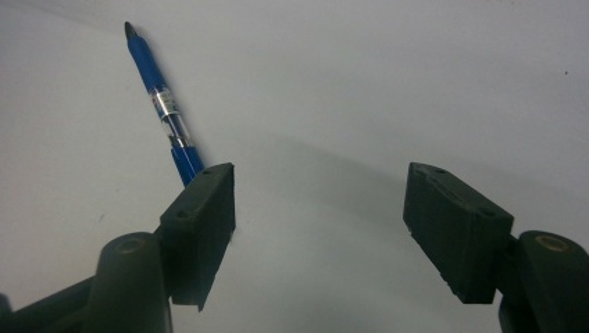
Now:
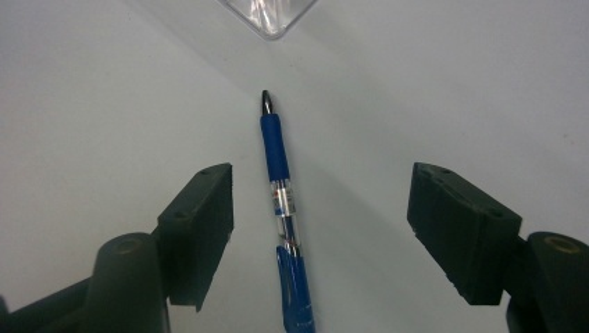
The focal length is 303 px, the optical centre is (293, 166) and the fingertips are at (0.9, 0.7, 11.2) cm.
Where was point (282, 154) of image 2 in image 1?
[153, 68]
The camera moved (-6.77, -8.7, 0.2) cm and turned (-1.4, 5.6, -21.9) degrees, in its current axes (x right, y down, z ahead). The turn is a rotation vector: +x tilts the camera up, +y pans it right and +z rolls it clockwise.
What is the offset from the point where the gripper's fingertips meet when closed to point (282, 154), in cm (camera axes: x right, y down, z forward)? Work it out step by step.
In image 1: (153, 68)
Lens distortion: small
With the camera's turn undone = (153, 68) rotated by (1.4, -5.6, 21.9) degrees = (166, 2)
Disparity in y = 2 − 154 = -152 px
Pixels from centre = 2 − 166 = -164 px
Depth = (focal length × move down − pixels from centre × move ahead) / disparity = (303 × (-8.7) − (-164) × 0.2) / (-152) = (-2636.1 − (-32.8)) / (-152) = -2603.3 / (-152) = 17.1 cm
Right of the camera = (x − centre x) × depth / focal length = (282 − 293) × 17.1 / 303 = -0.6 cm
Down from the camera = (y − centre y) × depth / focal length = (154 − 166) × 17.1 / 303 = -0.7 cm
From the fingertips = (right, down, depth) − fingertips = (-0.6, -0.7, 17.1) − (0.9, 0.7, 11.2) = (-1.5, -1.4, 5.9) cm
Between the fingers? no
